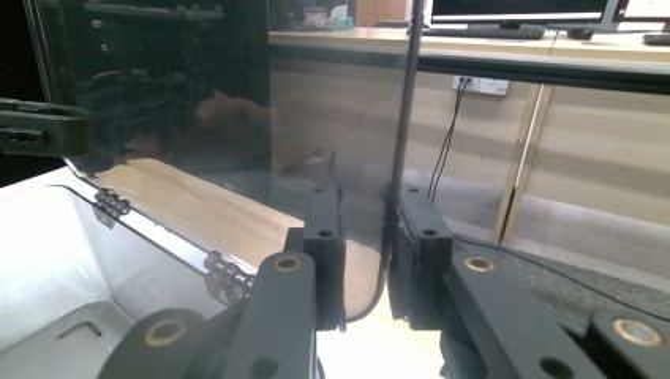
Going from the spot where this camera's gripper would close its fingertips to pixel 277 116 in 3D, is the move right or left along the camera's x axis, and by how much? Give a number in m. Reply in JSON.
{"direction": "left", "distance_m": 0.029}

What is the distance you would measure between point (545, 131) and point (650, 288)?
0.650m

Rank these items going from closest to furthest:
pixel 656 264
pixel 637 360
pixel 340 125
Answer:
pixel 637 360, pixel 340 125, pixel 656 264

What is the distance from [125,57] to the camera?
182mm

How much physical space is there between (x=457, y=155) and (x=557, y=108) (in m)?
0.341

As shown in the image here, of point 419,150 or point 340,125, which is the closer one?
point 340,125

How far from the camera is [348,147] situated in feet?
0.321

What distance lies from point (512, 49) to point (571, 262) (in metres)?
0.813

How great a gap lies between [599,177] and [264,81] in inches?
50.60

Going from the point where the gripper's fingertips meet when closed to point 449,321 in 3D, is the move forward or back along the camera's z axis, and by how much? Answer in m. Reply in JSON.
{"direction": "back", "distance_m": 0.034}

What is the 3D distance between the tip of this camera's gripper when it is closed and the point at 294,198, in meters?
0.030

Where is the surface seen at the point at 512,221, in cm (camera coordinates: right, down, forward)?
(67.4, 12.6, 129.1)

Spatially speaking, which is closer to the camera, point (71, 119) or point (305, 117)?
point (305, 117)

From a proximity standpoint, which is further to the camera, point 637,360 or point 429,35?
point 429,35

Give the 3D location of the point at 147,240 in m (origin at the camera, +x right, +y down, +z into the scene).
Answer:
(-0.091, 0.025, 0.166)

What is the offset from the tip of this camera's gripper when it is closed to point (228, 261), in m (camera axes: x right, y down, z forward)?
(-0.055, 0.025, 0.036)

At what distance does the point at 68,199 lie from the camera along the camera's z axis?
0.216 meters

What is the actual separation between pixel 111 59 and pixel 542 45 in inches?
46.26

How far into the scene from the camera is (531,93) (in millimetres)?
1063

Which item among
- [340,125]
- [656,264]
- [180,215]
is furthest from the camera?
[656,264]

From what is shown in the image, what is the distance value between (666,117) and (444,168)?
2.052 feet

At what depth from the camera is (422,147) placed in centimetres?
133.2

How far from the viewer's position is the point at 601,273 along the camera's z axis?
1212mm

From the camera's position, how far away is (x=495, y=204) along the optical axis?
1.502 metres

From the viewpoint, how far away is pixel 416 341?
0.721ft

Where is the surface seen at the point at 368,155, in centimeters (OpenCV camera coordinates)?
(0.9, -0.9, 9.3)

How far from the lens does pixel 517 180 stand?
3.947 feet
